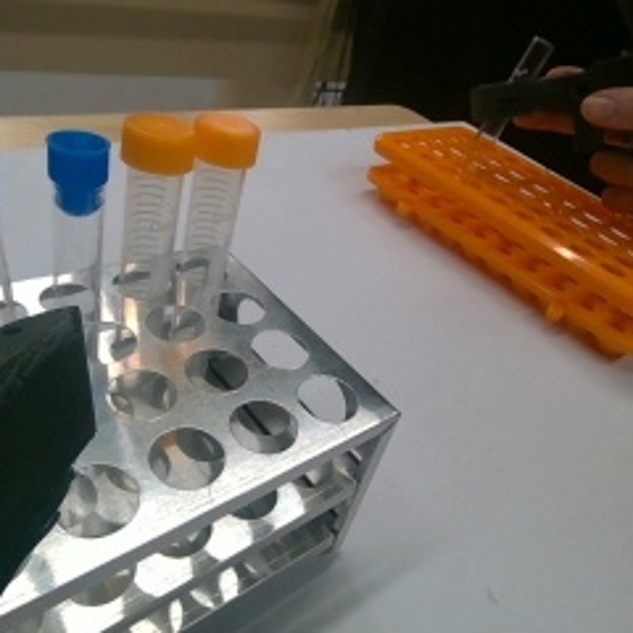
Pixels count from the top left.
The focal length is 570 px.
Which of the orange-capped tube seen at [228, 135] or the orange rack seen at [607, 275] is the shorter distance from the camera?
orange-capped tube
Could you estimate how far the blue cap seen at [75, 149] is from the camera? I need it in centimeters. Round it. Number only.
15
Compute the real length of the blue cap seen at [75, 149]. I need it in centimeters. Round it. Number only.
2
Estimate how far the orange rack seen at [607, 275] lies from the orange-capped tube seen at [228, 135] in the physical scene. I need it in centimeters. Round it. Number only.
27
